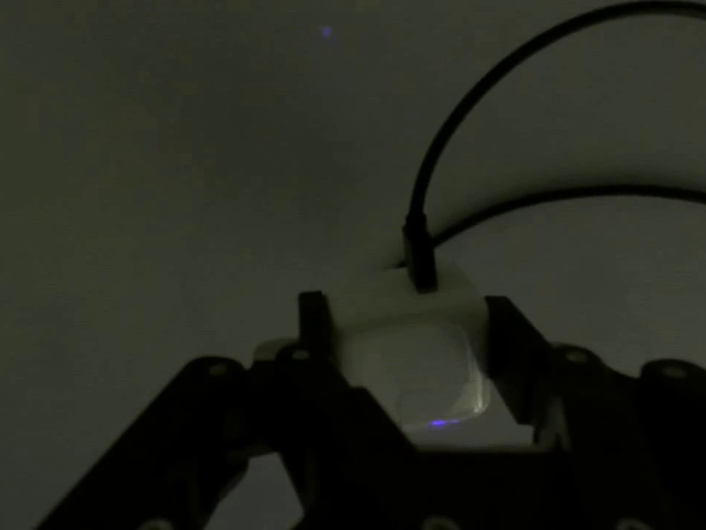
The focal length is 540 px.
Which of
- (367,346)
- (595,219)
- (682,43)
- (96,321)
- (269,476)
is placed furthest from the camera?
(269,476)

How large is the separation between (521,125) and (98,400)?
21.6 centimetres

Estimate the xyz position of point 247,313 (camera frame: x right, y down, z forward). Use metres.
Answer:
(-0.044, 0.021, 0.224)

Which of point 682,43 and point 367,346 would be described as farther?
point 682,43

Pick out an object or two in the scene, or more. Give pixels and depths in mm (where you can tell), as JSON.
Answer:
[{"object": "small white plug", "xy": [413, 368], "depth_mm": 150}, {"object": "cable", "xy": [612, 191]}]

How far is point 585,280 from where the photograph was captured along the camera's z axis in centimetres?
21.0

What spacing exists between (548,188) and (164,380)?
0.178m

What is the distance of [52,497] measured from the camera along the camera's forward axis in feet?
0.879

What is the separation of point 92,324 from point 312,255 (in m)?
0.105

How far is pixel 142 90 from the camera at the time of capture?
193 mm

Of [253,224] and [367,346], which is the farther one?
[253,224]

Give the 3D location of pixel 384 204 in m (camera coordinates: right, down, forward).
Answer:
(0.012, -0.023, 0.204)

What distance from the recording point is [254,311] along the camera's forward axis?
22.3cm

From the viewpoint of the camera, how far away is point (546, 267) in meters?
0.209

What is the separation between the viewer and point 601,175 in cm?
19.6

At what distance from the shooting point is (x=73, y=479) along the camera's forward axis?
26.3 centimetres

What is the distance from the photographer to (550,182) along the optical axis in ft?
0.650

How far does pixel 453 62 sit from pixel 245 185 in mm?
86
